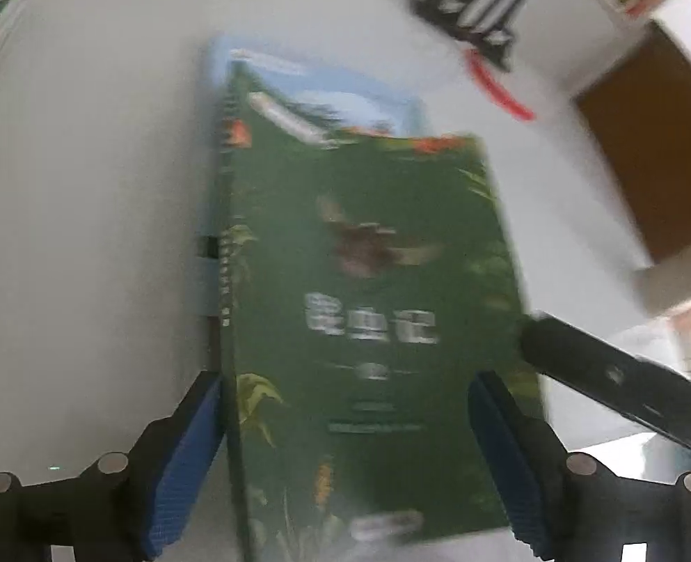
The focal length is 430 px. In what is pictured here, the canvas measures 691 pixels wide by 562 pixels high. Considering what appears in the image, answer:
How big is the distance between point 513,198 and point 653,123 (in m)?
0.424

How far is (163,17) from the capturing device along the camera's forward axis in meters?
0.222

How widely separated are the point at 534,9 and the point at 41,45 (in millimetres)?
613

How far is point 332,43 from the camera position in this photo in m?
0.303

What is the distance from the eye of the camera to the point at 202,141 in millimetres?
200

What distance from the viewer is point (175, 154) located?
0.189 metres

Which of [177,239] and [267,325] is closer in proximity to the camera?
[267,325]

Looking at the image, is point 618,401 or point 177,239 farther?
point 177,239

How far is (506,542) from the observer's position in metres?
0.195

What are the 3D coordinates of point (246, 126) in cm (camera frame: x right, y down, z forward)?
(-4.5, -7.0, 18.2)

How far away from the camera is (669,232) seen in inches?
19.18

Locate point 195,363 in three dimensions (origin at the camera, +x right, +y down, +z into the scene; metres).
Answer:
(-0.058, 0.032, 0.157)

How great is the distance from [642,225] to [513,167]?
0.328 meters

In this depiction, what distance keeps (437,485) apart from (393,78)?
30.2 centimetres

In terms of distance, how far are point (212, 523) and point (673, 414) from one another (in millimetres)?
157

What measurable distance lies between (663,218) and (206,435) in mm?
652

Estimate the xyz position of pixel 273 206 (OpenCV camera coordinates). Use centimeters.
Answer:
(-2.9, -3.0, 17.0)

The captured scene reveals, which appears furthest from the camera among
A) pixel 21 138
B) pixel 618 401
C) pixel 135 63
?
pixel 135 63

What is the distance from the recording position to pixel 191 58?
0.723 ft

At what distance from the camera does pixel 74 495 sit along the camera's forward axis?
0.208ft

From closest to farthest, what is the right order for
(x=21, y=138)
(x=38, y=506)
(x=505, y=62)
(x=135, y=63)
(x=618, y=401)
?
(x=38, y=506) → (x=618, y=401) → (x=21, y=138) → (x=135, y=63) → (x=505, y=62)

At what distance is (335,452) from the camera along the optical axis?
13.8 cm

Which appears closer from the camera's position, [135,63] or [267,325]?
[267,325]
